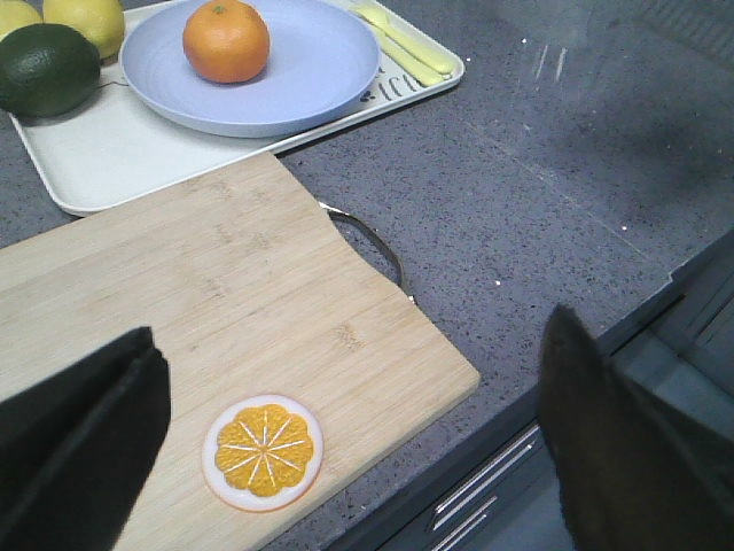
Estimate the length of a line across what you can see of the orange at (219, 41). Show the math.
True span ≈ 7.2 cm
Endpoints: (182, 41), (270, 41)
Span in the image = 270 - 182 = 88 px
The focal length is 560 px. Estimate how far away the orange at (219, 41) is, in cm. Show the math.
Depth = focal length × true span / span in the image = 560 × 7.2 / 88 = 45.8 cm
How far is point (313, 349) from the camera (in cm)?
32.0
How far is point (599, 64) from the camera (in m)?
0.584
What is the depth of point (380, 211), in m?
0.420
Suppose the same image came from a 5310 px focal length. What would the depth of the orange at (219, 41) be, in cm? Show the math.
Depth = focal length × true span / span in the image = 5310 × 7.2 / 88 = 434.5 cm
